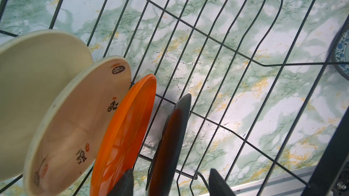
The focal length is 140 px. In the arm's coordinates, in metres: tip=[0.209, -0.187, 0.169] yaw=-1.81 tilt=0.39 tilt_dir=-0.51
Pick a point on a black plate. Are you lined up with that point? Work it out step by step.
Black plate: pixel (167, 152)
Where the gripper would land: (166, 161)
Gap right in the image ≈ 0.001 m
Gap up in the image ≈ 0.004 m
Image right, in the arm's axes = (cos(yaw), sin(yaw)) = (cos(-1.81), sin(-1.81)) = (-0.237, -0.972)
Image up, in the arm's axes = (-sin(yaw), cos(yaw)) = (0.972, -0.237)
Move = gap right * image right + gap up * image up = 0.001 * (-0.237, -0.972) + 0.004 * (0.972, -0.237) = (0.004, -0.002) m
Goal = tip + move = (0.209, -0.187) + (0.004, -0.002) = (0.213, -0.189) m
Length of the move = sqrt(0.004^2 + (-0.002)^2) = 0.004 m
Lined up (within 0.02 m)? 0.004 < 0.02, so yes
